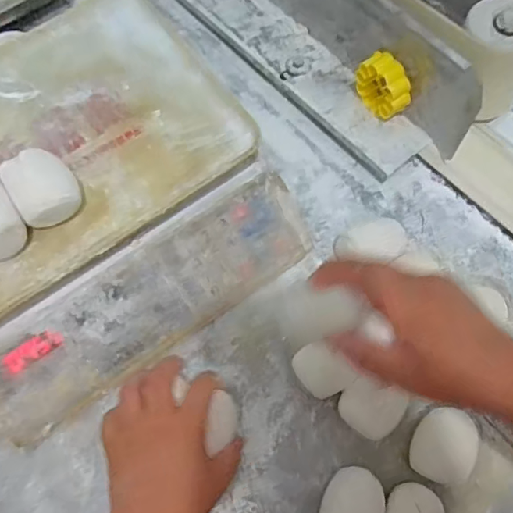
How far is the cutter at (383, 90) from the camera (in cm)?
53.5
